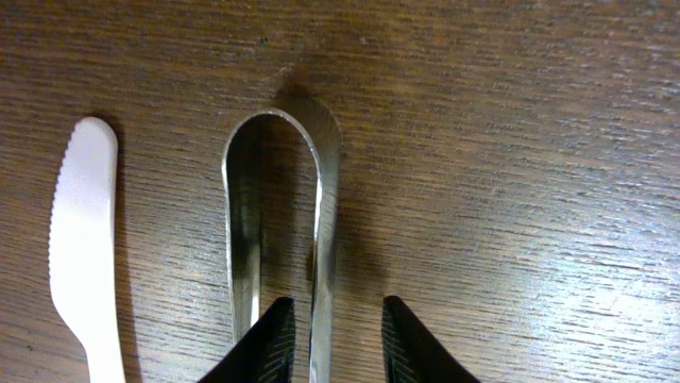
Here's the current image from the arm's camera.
The end effector points straight at the white knife after shifting 77 millimetres left and 18 millimetres up.
Counting only the direction the gripper points, the white knife is ahead of the jaw tips by 17 millimetres.
